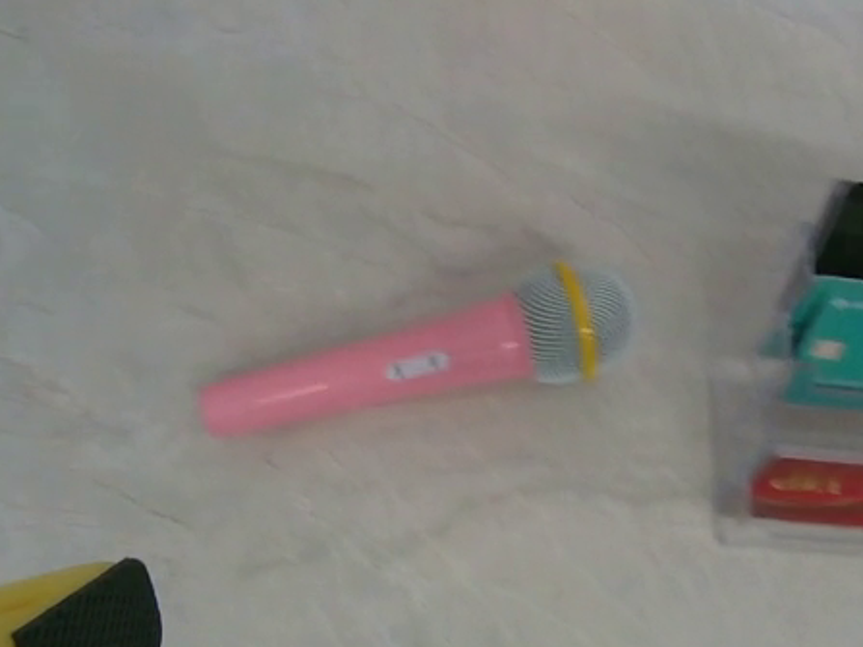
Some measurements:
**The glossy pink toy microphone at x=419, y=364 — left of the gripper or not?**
yes

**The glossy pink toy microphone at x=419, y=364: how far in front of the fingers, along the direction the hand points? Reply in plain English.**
The glossy pink toy microphone at x=419, y=364 lies ahead of the gripper tips, along the gripper axis, by 19.6 cm.

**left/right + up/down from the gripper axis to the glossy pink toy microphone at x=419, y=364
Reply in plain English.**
Aligning the claw with the glossy pink toy microphone at x=419, y=364 in the gripper's frame takes 4.1 cm left and 7.6 cm down.

